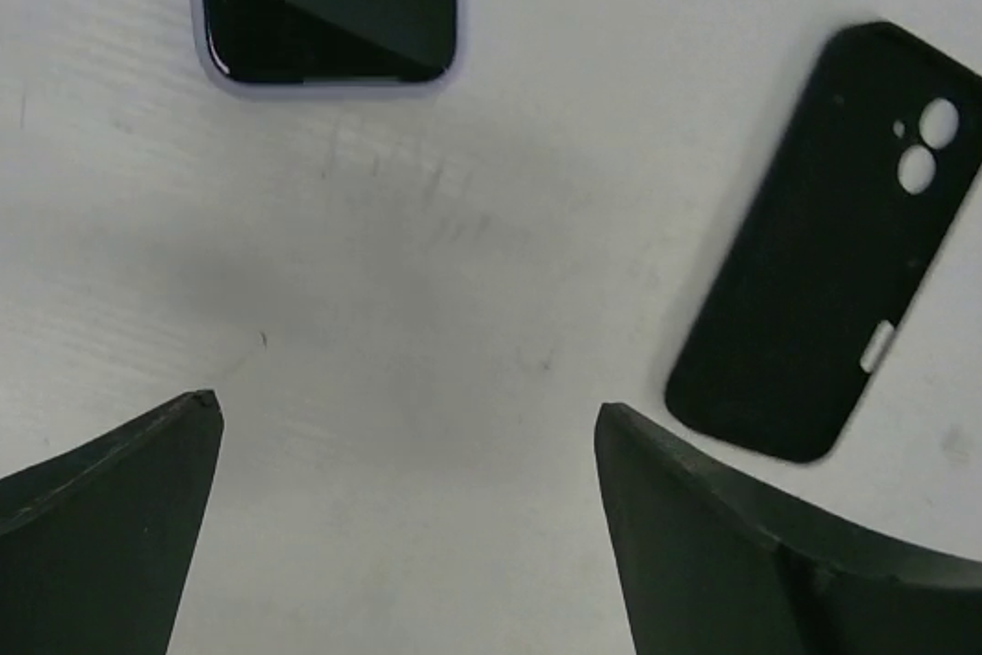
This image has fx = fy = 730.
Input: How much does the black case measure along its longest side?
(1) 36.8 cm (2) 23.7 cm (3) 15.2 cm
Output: 3
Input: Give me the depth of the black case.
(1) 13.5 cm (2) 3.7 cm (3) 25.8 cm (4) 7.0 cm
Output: 3
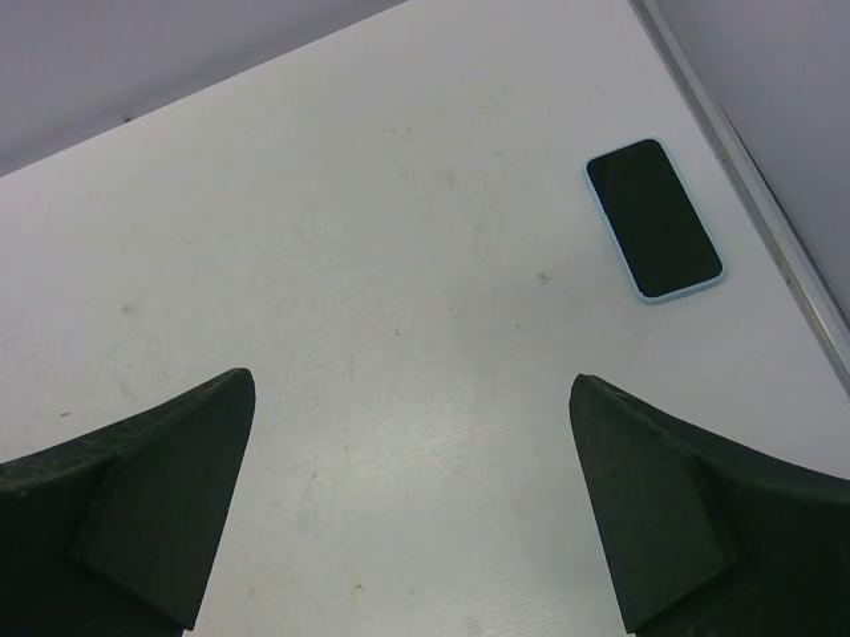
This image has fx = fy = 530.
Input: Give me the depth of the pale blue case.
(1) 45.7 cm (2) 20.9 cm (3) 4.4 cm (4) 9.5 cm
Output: 1
